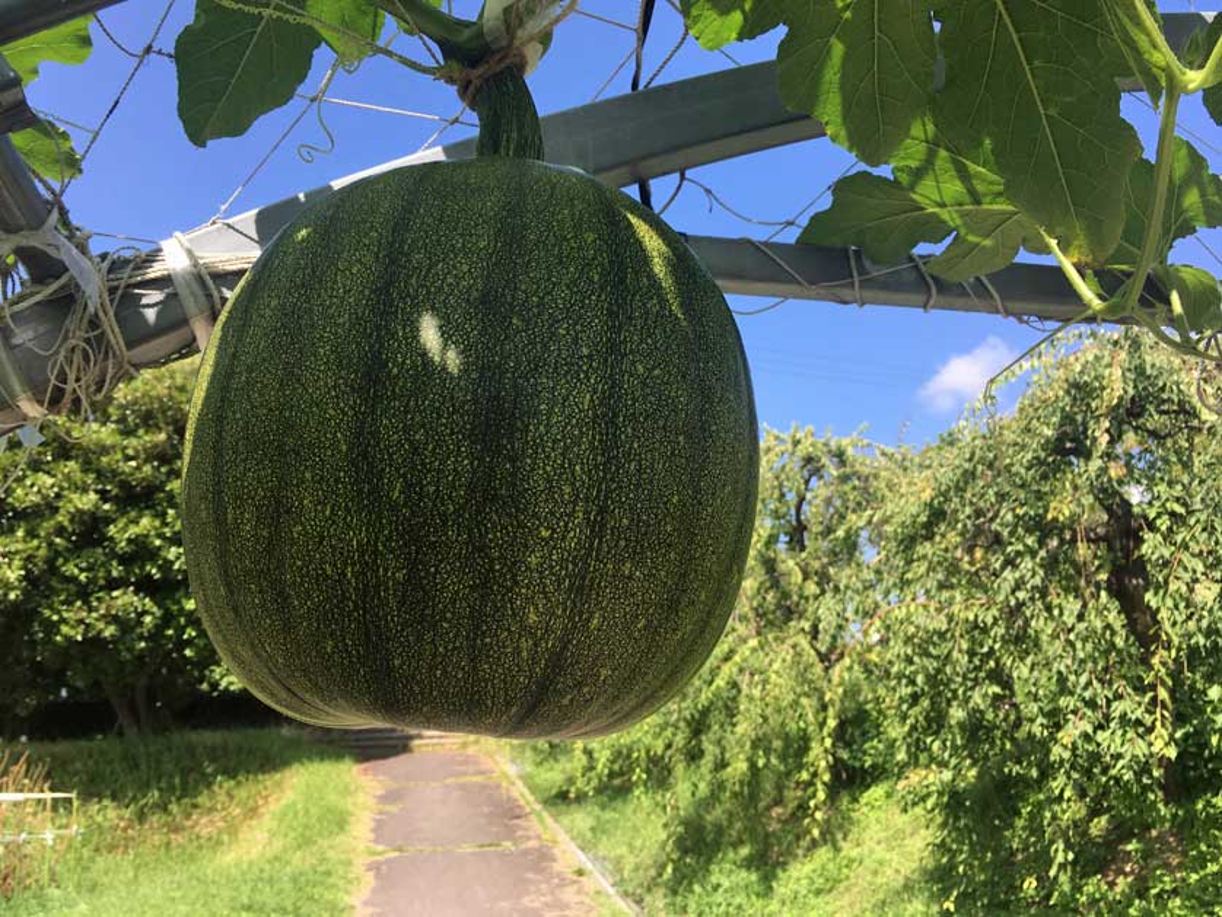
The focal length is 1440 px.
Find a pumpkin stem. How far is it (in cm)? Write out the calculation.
Position in the image: (506, 115)
Edge pixels: (495, 72), (518, 158)
Apparent size = √((518 − 495)² + (158 − 72)²) = 89 px
True size ≈ 4.5 cm
Depth = focal length × true size / apparent size = 1440 × 4.5 / 89 = 72.8 cm
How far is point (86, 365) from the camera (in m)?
0.87
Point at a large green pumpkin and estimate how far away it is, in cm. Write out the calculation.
Position in the image: (471, 459)
Edge pixels: (292, 713), (642, 210)
Apparent size = √((642 − 292)² + (713 − 210)²) = 613 px
True size ≈ 28.0 cm
Depth = focal length × true size / apparent size = 1440 × 28.0 / 613 = 65.8 cm
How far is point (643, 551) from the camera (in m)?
0.66
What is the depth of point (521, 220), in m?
0.68
